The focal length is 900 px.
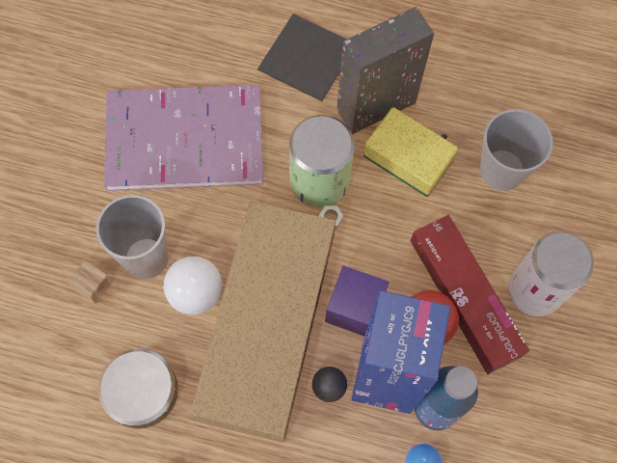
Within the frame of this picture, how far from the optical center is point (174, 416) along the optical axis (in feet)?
3.321

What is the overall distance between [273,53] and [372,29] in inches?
8.20

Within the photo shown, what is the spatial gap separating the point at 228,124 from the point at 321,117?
15.3 centimetres

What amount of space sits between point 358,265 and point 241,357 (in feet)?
0.623

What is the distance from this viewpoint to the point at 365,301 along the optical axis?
3.290 feet

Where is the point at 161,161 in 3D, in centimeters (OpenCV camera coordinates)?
(-18.0, -8.6, 110.2)

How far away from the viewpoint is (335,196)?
1074 mm

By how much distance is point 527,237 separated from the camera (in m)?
1.090

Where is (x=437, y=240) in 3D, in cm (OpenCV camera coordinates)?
(15.0, 1.1, 105.0)

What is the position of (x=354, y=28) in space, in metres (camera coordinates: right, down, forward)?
(0.061, -0.268, 1.186)

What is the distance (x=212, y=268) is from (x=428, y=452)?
0.312 metres

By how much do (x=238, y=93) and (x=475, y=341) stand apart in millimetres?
426

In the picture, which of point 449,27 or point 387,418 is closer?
point 387,418

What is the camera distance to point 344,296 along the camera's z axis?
1004 millimetres

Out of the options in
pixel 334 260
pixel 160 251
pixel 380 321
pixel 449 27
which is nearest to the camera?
pixel 380 321

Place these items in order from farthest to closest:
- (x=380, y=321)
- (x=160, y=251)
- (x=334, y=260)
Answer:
(x=334, y=260)
(x=160, y=251)
(x=380, y=321)

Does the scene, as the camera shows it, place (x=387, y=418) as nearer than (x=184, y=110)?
Yes

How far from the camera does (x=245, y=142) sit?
1.113 meters

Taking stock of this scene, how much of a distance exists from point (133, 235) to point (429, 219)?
0.357m

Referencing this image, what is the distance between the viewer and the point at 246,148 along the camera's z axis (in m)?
1.110

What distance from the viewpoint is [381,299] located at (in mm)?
843

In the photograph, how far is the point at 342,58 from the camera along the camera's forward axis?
3.348ft
